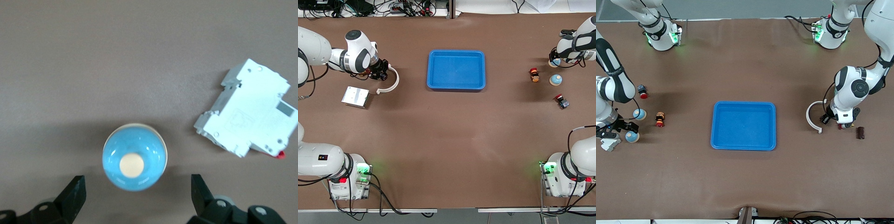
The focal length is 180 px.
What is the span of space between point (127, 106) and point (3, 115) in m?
0.13

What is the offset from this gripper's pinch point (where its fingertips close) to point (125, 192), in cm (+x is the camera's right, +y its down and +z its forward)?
(-1.5, 2.4, 2.3)

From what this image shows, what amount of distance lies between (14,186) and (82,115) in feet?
0.34

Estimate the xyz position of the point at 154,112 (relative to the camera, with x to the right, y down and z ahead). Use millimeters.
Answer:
(5, 0, 187)

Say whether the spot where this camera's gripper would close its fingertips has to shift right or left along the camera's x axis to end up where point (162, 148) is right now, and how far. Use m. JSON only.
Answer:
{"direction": "right", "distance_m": 0.022}

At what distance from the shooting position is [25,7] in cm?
18.6

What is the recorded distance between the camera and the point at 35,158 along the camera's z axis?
18.6 cm

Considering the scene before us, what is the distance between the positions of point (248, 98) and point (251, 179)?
92 mm

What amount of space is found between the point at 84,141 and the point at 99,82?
6.3 centimetres

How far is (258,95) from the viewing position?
0.501ft

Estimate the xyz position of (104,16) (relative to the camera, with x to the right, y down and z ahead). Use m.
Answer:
(-0.048, -0.100, 0.187)

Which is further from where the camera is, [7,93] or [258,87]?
[7,93]

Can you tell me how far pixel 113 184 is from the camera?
18.7cm

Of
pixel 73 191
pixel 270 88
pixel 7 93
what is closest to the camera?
pixel 73 191

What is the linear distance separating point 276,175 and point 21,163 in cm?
26.6

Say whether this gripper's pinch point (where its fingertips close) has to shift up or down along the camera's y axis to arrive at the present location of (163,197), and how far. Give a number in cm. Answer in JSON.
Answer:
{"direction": "down", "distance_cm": 2.8}

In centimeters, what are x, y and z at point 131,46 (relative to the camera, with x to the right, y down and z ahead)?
(-1.9, -6.9, 18.7)

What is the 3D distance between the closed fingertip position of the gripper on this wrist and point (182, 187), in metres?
0.05

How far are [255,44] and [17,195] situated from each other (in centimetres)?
29.4

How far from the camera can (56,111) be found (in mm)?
186

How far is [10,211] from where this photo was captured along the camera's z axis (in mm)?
100

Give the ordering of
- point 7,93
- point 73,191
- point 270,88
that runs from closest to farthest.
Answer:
point 73,191
point 270,88
point 7,93

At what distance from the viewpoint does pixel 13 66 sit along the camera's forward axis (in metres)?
0.19

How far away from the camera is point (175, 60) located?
0.614 ft

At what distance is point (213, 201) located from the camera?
0.11 m

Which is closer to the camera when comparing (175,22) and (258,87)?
(258,87)
